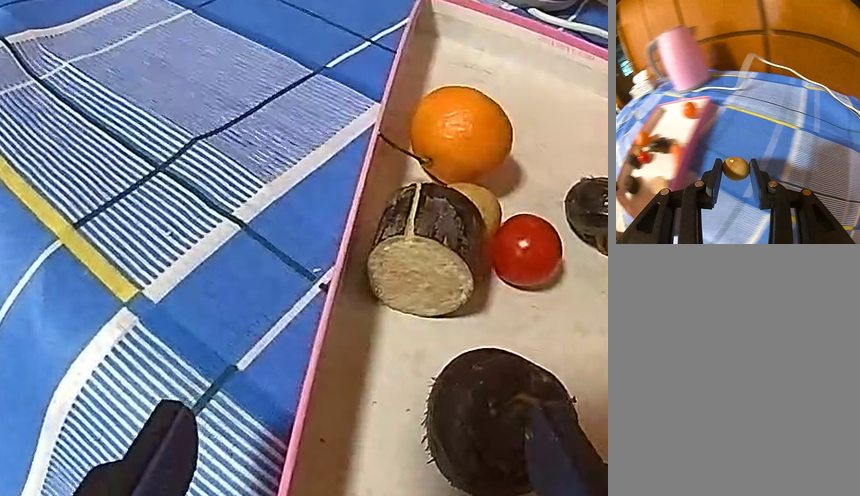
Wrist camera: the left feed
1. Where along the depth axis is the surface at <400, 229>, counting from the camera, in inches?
6.7 in
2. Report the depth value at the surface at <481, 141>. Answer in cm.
20.6 cm
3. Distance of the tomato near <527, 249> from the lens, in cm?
18.9 cm
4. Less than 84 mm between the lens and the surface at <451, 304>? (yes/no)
no
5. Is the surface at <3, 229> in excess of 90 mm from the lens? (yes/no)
yes
